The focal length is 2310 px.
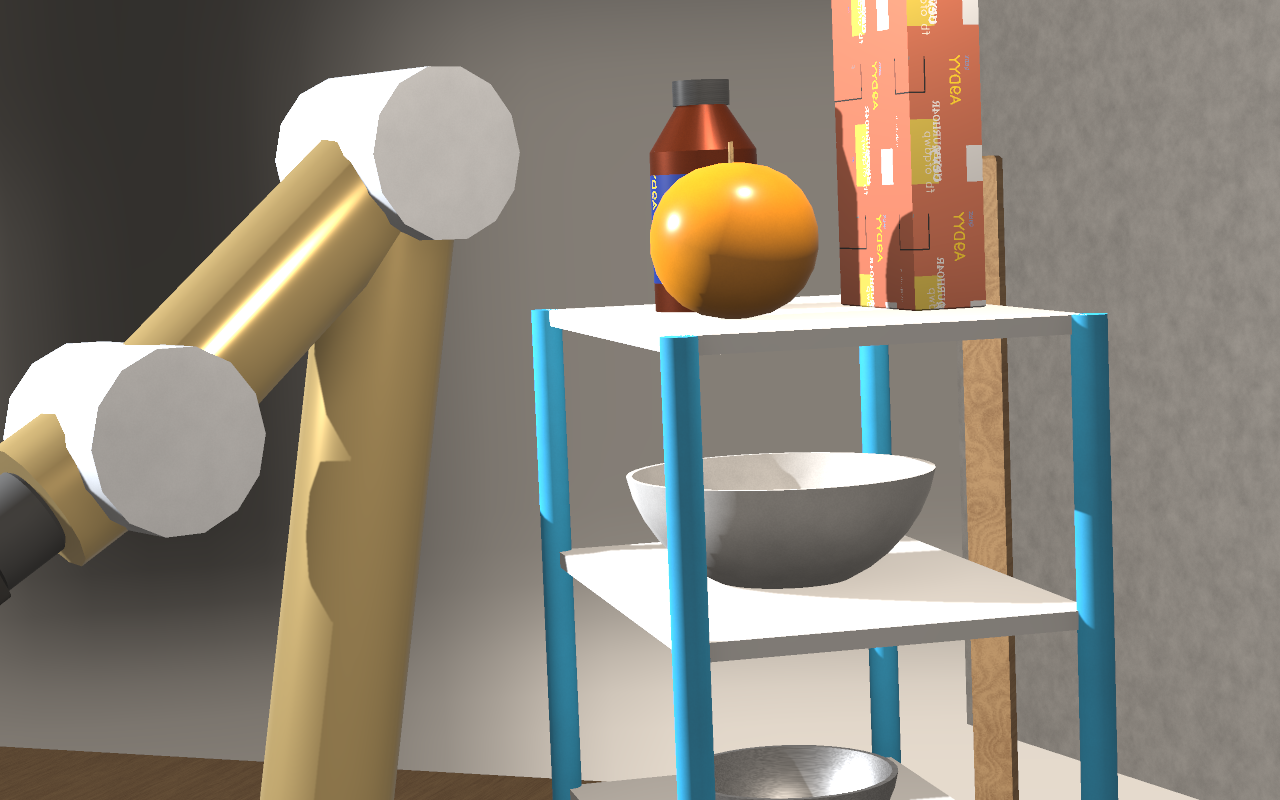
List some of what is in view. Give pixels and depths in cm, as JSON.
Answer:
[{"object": "bowl", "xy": [795, 520], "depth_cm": 110.4}]

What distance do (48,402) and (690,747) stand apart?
497 mm

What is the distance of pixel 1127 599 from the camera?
5.841 meters

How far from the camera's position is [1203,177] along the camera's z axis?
5464 millimetres

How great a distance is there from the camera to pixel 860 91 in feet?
3.839

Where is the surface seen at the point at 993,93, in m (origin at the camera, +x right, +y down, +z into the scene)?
(0.947, -0.821, 6.193)

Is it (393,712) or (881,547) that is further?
(393,712)

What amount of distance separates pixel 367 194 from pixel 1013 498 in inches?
196.77

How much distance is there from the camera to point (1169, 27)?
5.532 metres

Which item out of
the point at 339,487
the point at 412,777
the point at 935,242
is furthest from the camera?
the point at 412,777

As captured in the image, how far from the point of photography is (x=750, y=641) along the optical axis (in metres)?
1.021

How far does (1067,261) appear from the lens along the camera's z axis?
5.958 metres

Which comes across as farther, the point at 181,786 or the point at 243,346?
the point at 181,786

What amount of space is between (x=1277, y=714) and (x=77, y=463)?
177.84 inches

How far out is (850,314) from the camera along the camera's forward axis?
3.679 feet

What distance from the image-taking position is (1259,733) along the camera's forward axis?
543.4 cm

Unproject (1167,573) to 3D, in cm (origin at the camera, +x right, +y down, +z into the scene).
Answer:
(129.9, 42.7, 569.2)

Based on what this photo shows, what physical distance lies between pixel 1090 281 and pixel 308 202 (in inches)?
184.44
